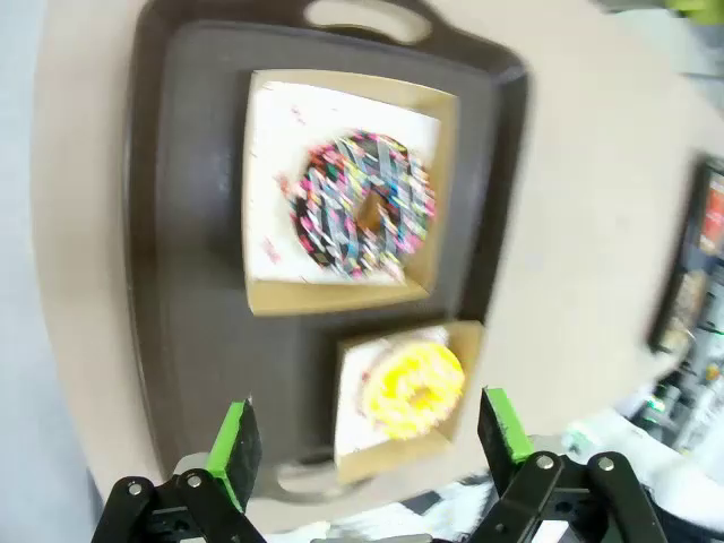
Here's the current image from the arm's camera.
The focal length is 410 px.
the purple donut located at (x=362, y=203) range from camera (millimetres): 243
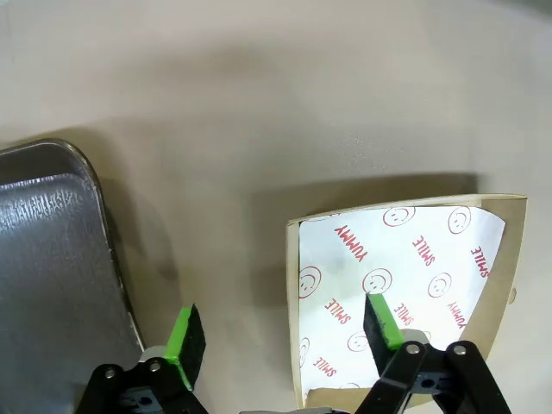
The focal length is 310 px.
the bare tabletop located at (x=259, y=103) range from camera (millimetres): 140
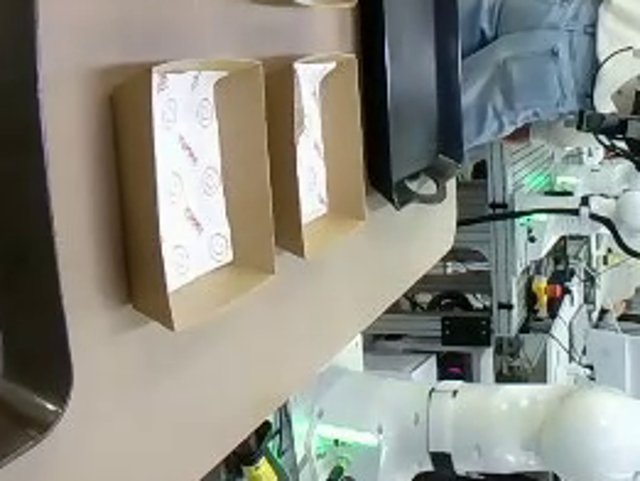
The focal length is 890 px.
the point at (x=28, y=381) range from camera (millimetres): 390
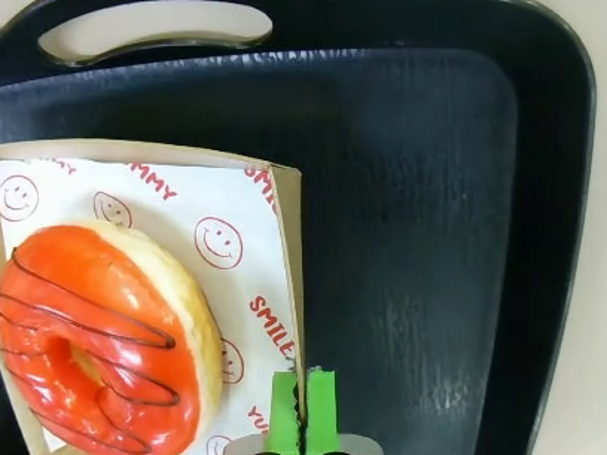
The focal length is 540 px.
the point at (x=362, y=275) range from camera (millimetres): 208
